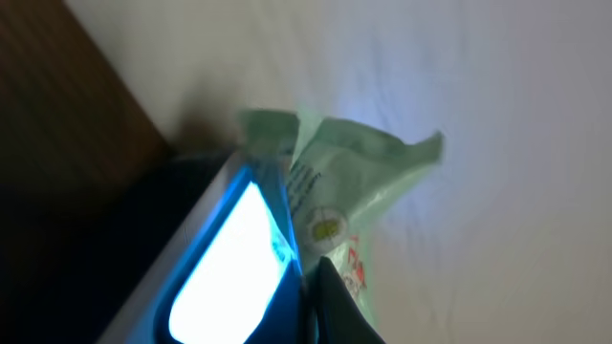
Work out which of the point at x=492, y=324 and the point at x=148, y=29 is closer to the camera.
the point at x=148, y=29
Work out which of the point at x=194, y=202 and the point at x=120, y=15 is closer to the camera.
the point at x=194, y=202
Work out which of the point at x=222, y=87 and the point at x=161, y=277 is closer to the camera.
the point at x=161, y=277
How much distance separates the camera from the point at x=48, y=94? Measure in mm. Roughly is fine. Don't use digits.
one hundred forty-two millimetres
